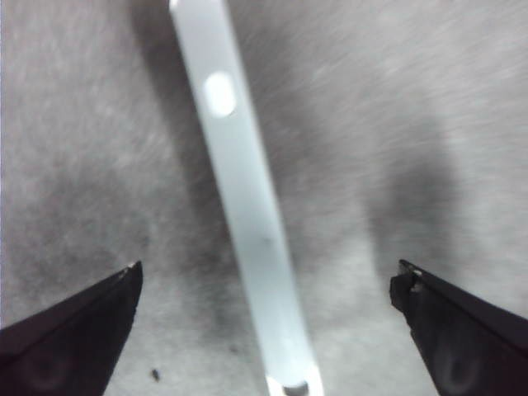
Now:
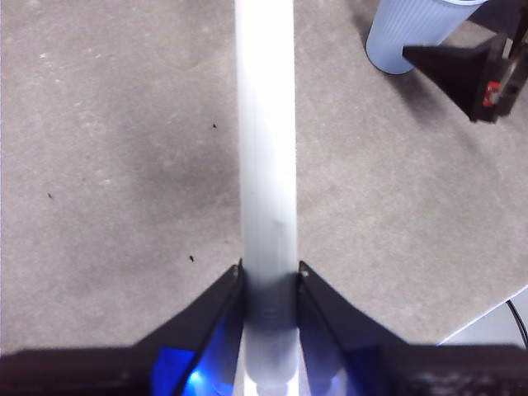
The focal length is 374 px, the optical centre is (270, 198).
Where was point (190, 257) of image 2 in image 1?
[154, 373]
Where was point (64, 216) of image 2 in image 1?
out of view
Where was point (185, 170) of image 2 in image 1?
[164, 176]
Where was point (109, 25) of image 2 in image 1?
out of view
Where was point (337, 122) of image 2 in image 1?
[513, 99]
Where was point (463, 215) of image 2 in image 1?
out of view
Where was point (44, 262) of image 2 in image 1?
out of view
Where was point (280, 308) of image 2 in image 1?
moved
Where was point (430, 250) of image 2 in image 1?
out of view
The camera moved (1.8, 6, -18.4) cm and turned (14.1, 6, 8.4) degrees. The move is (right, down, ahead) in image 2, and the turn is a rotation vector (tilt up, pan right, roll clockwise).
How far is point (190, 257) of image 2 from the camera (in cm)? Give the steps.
Match in image 1: (154, 373)
Lens distortion: small
Corrected for the turn = (154, 373) rotated by (-14.1, -6, -8.4) degrees = (125, 536)
Disparity in y = 536 - 257 = 279 px
Pixels from centre = 536 - 198 = 338 px
Depth = (focal length * move down - pixels from centre * move ahead) / disparity = (374 * 6 - 338 * (-18.4)) / 279 = (2244 - (-6219.2)) / 279 = 8463.2 / 279 = 30.3 cm
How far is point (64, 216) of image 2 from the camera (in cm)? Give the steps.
Match in image 1: out of view, so can't triangulate
Depth ≈ 30.2 cm
